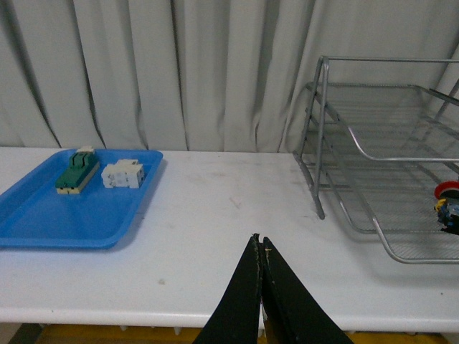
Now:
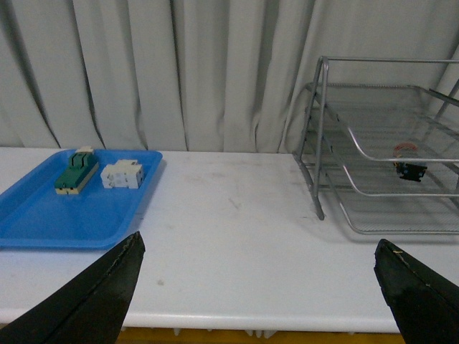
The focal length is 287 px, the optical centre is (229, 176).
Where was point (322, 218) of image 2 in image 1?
[322, 218]
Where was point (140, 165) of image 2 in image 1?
[140, 165]
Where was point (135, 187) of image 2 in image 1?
[136, 186]
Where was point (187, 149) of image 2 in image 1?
[188, 149]
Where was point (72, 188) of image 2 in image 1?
[72, 187]
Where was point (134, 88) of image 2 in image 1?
[135, 88]
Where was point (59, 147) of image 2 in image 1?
[60, 146]
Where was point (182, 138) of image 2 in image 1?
[182, 138]
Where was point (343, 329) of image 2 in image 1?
[343, 328]
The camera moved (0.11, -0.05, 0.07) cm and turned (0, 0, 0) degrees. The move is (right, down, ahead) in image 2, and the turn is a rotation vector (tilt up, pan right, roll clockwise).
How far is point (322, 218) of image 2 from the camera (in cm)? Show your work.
Match in image 1: (322, 218)
Lens distortion: small
With the camera's turn undone = (322, 218) rotated by (0, 0, 0) degrees = (322, 218)
Disparity in x = 322 - 322 = 0 px, too small to triangulate
Estimated depth: about 52.5 cm
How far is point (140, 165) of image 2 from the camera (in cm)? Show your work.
Match in image 1: (140, 165)
Lens distortion: small
With the camera's turn undone = (140, 165) rotated by (0, 0, 0) degrees = (140, 165)
Disparity in x = 140 - 140 = 0 px, too small to triangulate
Estimated depth: about 61.3 cm
